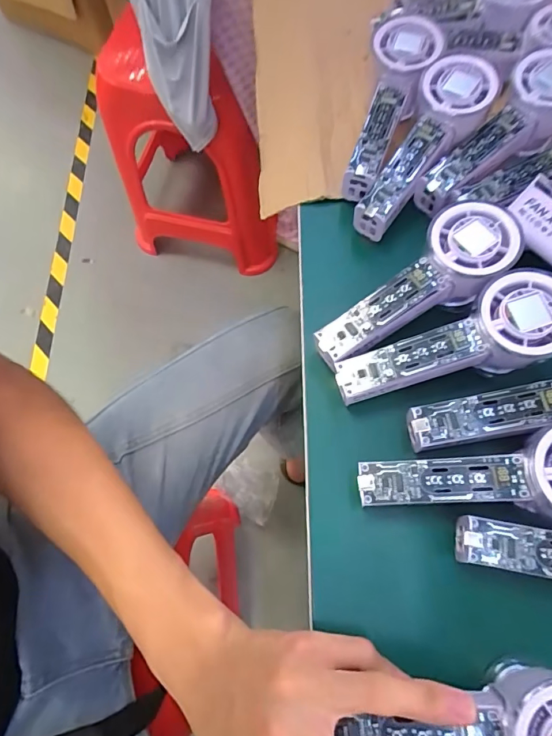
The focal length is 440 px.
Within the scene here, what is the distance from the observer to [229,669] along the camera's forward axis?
24.5cm

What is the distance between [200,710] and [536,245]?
350 millimetres

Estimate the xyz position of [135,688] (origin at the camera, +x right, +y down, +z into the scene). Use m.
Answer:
(-0.138, 0.315, 0.433)

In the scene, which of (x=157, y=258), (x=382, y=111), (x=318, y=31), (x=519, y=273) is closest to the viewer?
(x=519, y=273)

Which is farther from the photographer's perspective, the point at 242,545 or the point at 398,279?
the point at 242,545

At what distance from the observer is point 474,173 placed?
338 millimetres

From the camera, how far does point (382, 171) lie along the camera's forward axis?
33.7 cm

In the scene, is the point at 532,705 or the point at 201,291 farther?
the point at 201,291

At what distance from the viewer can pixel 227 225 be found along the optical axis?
110.9cm

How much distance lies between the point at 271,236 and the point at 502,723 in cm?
110.6

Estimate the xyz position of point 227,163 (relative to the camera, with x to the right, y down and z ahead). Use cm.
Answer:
(-10.9, -45.8, 98.9)

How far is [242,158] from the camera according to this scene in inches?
37.54

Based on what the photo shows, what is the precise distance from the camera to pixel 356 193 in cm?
36.0

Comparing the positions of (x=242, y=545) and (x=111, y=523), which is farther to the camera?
(x=242, y=545)

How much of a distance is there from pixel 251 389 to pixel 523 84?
14.75 inches

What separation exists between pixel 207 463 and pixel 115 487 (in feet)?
0.672

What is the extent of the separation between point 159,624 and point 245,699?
0.074 meters

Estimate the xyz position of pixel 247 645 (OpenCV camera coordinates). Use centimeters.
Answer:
(-1.6, 15.9, 25.3)

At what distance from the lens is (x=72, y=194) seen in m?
1.451

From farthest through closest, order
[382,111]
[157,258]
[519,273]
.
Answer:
[157,258]
[382,111]
[519,273]

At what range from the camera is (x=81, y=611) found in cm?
40.4

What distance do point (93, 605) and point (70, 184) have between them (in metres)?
1.455

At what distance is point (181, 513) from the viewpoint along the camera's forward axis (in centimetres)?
48.8
